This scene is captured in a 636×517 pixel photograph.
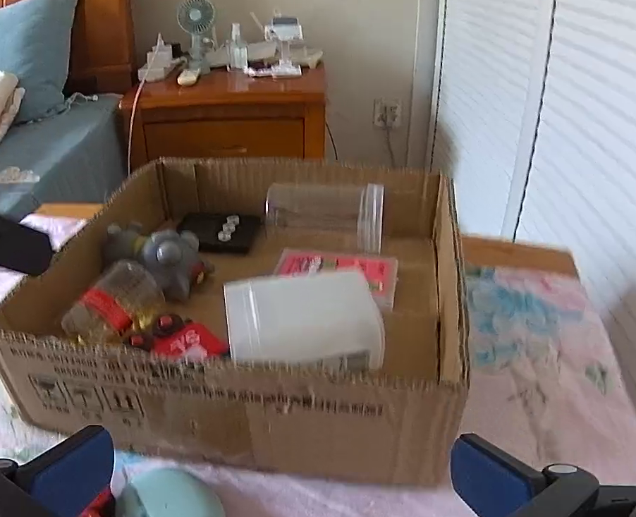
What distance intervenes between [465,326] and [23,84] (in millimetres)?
1190

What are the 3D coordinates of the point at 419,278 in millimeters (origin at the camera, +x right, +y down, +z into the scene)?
(76, 15, 390)

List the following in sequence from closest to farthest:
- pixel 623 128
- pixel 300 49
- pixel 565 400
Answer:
pixel 565 400 → pixel 623 128 → pixel 300 49

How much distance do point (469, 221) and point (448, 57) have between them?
0.49 metres

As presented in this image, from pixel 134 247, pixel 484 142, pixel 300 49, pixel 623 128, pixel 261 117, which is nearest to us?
pixel 134 247

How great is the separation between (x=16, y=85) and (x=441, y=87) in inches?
43.55

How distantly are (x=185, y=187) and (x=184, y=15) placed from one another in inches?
38.80

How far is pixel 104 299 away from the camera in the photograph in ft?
0.96

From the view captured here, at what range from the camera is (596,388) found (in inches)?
12.15

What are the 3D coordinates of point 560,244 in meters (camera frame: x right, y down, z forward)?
(0.329, -0.025, 0.660)

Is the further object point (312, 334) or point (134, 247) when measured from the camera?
point (134, 247)

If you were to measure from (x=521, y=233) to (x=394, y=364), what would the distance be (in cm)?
57.7

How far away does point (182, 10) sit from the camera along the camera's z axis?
122.3 centimetres

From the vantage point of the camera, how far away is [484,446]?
4.55 inches

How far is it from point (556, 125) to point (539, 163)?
2.98 inches

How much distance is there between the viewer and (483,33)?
101.8 centimetres

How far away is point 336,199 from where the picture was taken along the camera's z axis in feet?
1.35

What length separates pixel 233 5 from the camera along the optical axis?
4.498ft

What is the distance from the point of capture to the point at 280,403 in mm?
227

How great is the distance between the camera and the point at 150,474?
0.23 m

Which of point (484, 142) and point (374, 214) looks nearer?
point (374, 214)

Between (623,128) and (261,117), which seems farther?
(261,117)

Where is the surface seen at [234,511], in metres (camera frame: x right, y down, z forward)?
(-0.041, 0.126, 0.240)
